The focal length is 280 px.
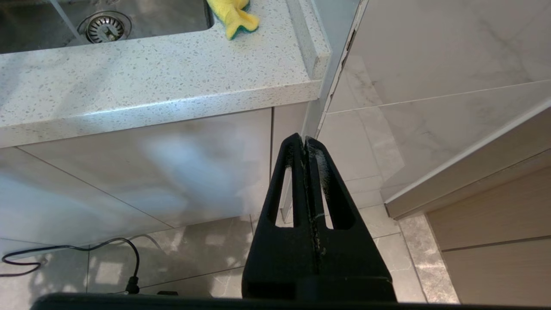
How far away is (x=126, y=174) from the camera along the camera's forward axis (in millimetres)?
492

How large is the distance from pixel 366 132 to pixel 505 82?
0.185 meters

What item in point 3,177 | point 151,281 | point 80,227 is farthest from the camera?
point 151,281

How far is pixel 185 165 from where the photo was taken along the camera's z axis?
0.500m

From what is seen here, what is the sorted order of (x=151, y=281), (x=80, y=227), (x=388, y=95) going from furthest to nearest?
(x=151, y=281) > (x=80, y=227) > (x=388, y=95)

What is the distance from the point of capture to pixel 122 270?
1.034 m

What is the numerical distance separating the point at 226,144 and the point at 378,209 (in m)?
0.731

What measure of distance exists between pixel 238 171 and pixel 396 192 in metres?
0.537

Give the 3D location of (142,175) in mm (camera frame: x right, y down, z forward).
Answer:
(-249, 34, 514)

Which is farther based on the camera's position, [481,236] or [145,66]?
[481,236]

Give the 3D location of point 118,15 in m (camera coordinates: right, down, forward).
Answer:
(-0.383, -0.344, 0.661)

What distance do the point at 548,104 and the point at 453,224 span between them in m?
0.545

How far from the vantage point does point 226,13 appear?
1.047ft

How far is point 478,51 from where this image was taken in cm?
28.6

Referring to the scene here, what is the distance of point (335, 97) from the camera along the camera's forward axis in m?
0.312

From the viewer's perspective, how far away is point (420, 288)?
92.6 cm

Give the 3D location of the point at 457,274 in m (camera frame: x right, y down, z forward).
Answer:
(0.603, 0.390, 0.908)

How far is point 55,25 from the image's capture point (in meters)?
0.645

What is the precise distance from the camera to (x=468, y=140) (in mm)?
537

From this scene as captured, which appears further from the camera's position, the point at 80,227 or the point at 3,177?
the point at 80,227

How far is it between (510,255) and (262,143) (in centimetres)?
74.1

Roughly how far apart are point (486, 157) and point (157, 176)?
66.2 centimetres

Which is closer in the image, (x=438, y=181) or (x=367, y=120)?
(x=367, y=120)
